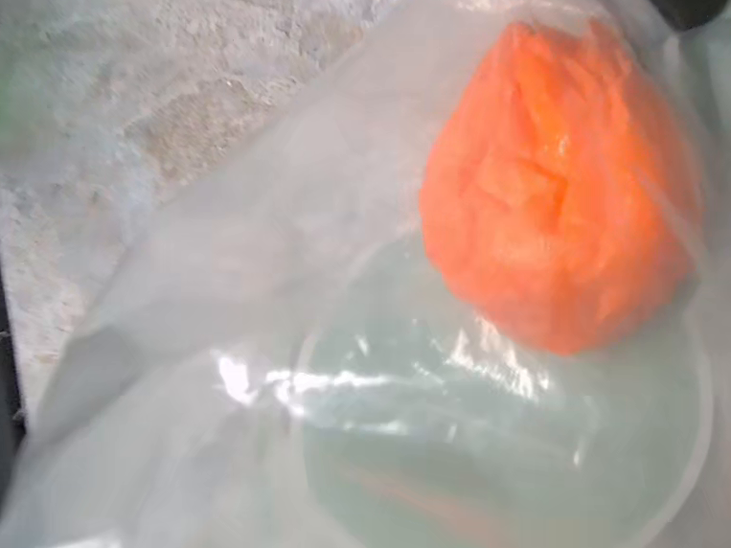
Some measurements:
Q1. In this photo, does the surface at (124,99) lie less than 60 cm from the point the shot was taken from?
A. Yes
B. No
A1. A.

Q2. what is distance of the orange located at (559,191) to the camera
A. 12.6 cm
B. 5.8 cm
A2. A.

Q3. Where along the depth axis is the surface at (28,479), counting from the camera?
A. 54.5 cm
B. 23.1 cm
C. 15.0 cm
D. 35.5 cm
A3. B.

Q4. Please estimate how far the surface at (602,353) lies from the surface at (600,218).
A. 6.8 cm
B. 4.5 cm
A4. B.

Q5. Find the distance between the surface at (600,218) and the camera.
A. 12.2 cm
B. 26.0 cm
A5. A.

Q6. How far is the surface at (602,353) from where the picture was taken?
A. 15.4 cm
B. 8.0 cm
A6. A.

